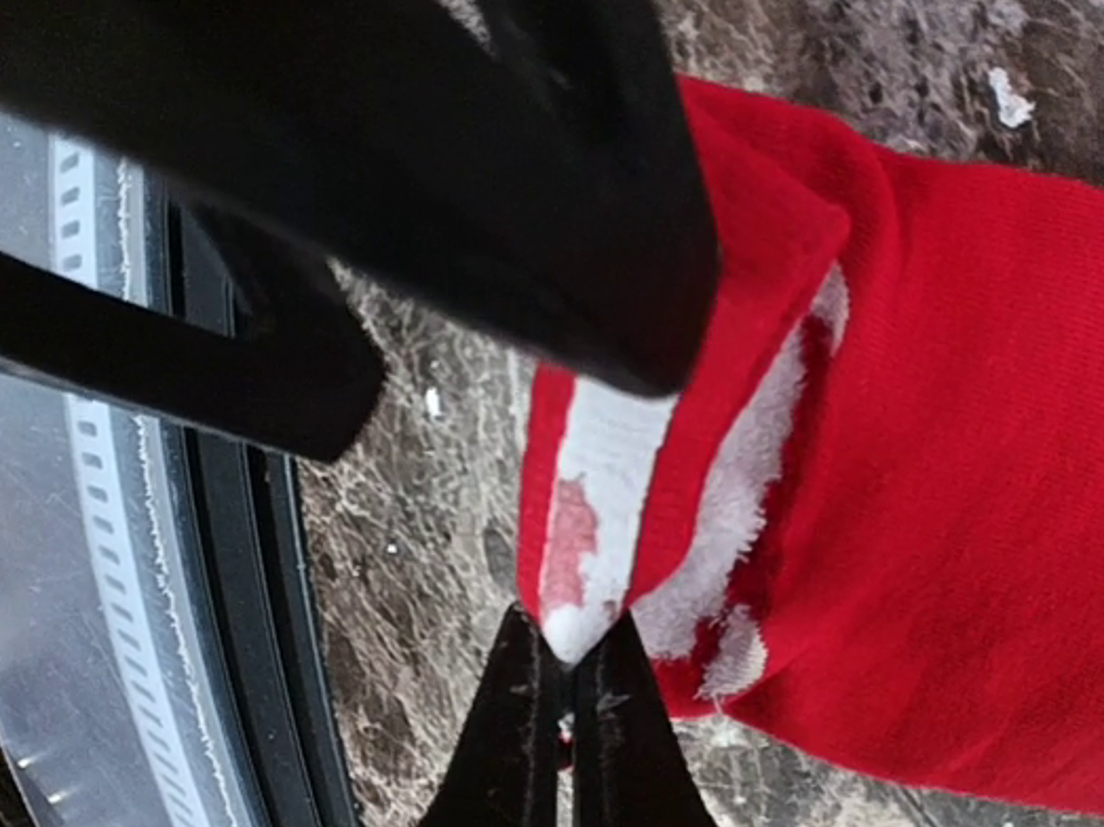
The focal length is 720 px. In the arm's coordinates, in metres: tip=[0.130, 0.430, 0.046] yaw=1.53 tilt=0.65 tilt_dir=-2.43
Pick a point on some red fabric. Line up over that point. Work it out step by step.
Red fabric: at (997, 579)
Where the gripper would land: (672, 550)
Error right in the picture ≈ 0.049 m
Error up in the picture ≈ 0.006 m (measured parallel to the ground, though from here the point appears below the landing spot)
Picture right, in the arm's axes = (cos(yaw), sin(yaw)) = (cos(1.53), sin(1.53)) = (0.041, 0.999)
Picture up, in the arm's axes = (-sin(yaw), cos(yaw)) = (-0.999, 0.041)
Move = error right × picture right + error up × picture up = 0.049 × (0.041, 0.999) + 0.006 × (-0.999, 0.041) = (-0.004, 0.049) m
Target = tip + move = (0.130, 0.430) + (-0.004, 0.049) = (0.126, 0.479) m
Length of the move = √((-0.004)² + 0.049²) = 0.049 m
Lined up to begin with (within 0.02 m)? 0.049 ≥ 0.02, so no
